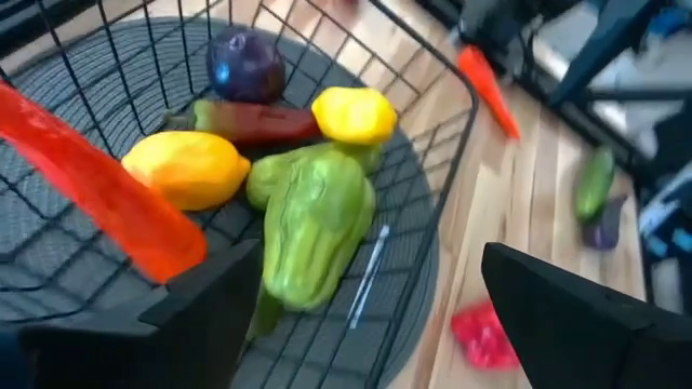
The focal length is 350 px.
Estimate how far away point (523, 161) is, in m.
0.487
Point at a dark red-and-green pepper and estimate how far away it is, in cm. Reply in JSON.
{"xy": [254, 120], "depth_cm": 27.9}
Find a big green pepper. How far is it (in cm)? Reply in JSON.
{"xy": [315, 220], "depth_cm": 20.9}
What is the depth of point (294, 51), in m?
0.371
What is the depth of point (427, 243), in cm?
18.7
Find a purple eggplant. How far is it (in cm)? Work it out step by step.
Location: (247, 67)
Opposite edges: (207, 64), (283, 64)
Span in pixels = 283 - 207 = 76 px
True span ~ 6.1 cm
Distance from the camera = focal length * true span / span in pixels = 350 * 6.1 / 76 = 28.1 cm
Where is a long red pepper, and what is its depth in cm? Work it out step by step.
Location: (103, 188)
Opposite edges: (72, 200), (112, 157)
Span in pixels = sqrt((112 - 72)**2 + (200 - 157)**2) = 59 px
True span ~ 2.9 cm
Distance from the camera = focal length * true span / span in pixels = 350 * 2.9 / 59 = 17.2 cm
